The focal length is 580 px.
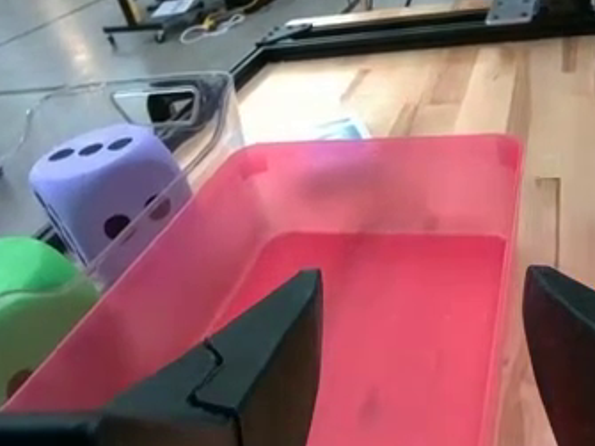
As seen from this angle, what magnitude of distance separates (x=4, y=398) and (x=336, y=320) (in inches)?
6.28

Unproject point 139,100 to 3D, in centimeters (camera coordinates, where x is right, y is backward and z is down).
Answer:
(-11.8, -45.0, -9.4)

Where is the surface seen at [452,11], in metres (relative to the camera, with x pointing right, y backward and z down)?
(0.189, -0.674, -0.259)

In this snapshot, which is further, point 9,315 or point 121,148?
point 121,148

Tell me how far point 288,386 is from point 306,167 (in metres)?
0.302

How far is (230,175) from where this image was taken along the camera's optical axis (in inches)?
14.62

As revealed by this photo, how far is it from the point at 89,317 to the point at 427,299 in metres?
0.172

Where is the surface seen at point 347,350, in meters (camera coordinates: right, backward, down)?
(0.027, -0.307, 0.067)

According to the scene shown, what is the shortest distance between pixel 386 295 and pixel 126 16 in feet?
15.537

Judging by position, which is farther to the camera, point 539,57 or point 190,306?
point 539,57

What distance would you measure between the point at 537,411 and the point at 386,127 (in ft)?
1.029

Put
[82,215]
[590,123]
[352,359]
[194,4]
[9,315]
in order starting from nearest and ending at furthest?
[9,315] < [352,359] < [82,215] < [590,123] < [194,4]

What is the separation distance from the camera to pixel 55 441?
0.038 metres

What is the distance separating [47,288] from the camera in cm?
29.0

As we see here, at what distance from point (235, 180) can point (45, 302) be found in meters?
0.137

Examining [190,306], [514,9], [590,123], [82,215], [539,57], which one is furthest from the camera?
[514,9]

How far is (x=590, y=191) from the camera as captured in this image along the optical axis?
35.6 centimetres

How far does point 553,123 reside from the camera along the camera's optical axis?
43.8 cm

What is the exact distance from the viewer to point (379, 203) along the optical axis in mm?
370

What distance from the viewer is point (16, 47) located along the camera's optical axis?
5004 millimetres

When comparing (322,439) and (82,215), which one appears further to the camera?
(82,215)

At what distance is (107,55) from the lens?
163.20 inches

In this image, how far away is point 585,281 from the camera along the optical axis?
11.63 inches
